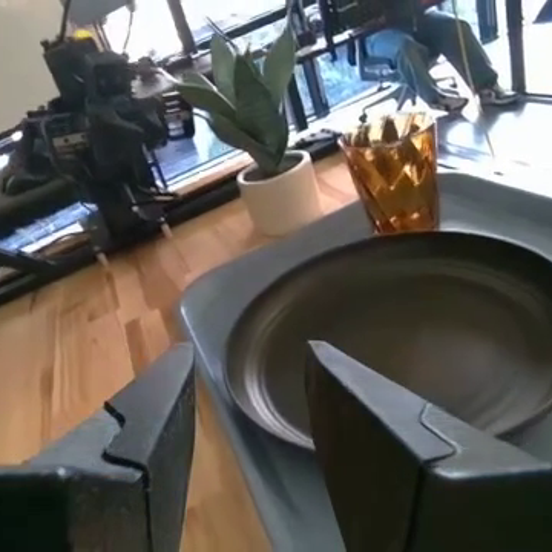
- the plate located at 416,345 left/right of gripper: right
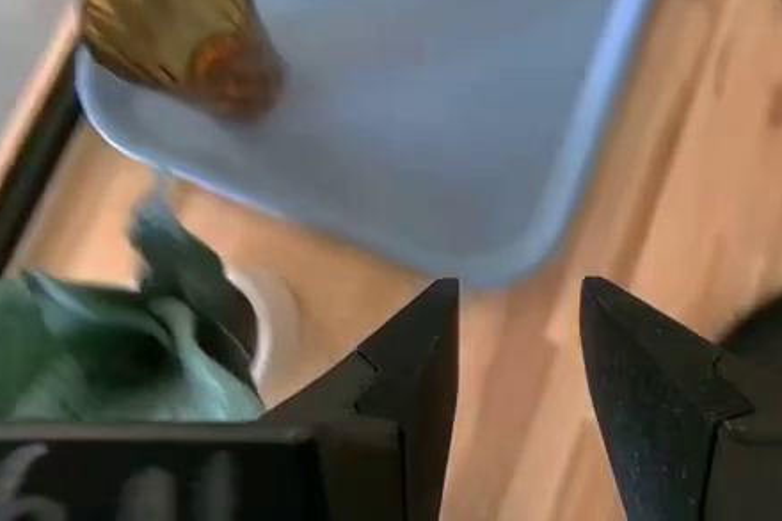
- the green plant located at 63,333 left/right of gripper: left
